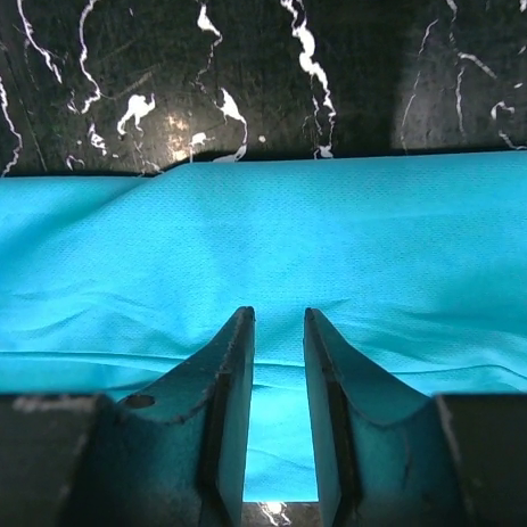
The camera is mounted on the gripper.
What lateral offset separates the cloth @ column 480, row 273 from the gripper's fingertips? Right 3.7 inches.
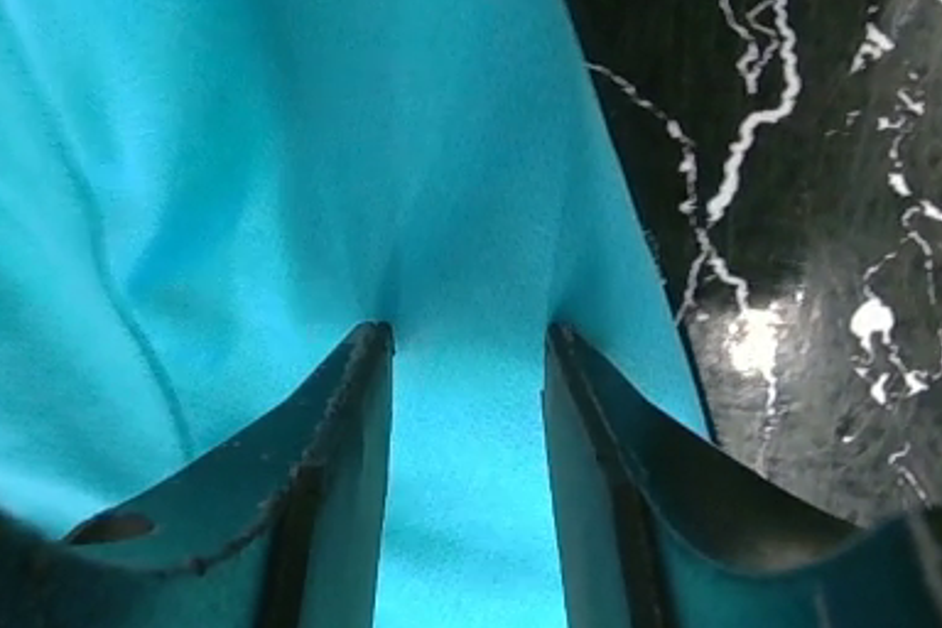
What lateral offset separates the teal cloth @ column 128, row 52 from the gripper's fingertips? Left 1.9 inches.
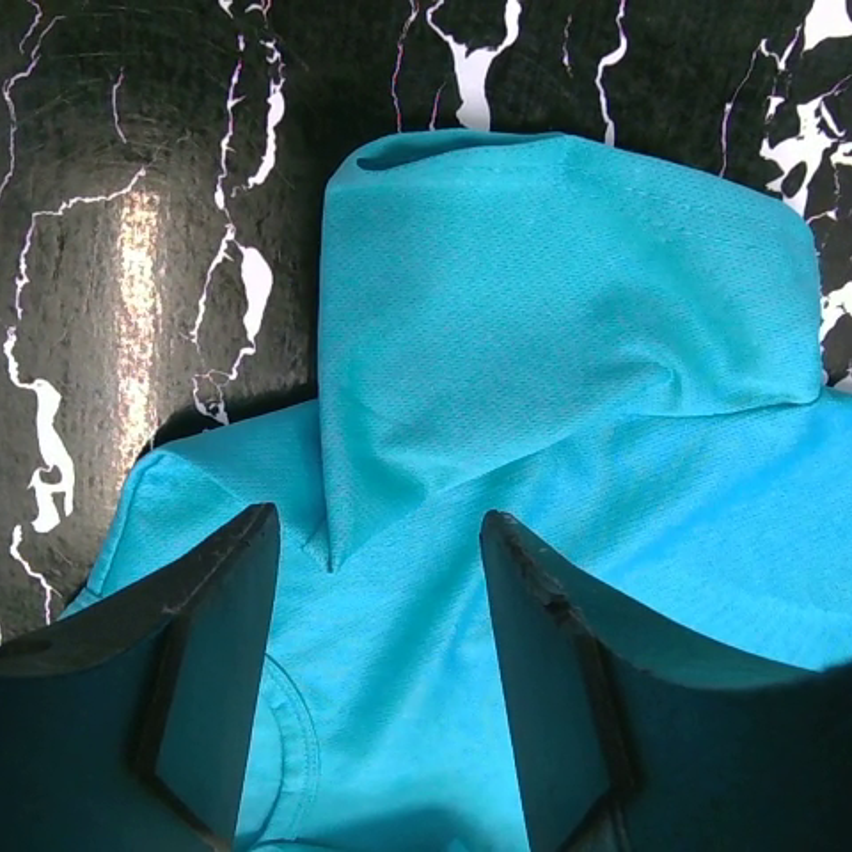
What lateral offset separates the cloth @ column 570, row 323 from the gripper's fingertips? Right 2.1 inches.
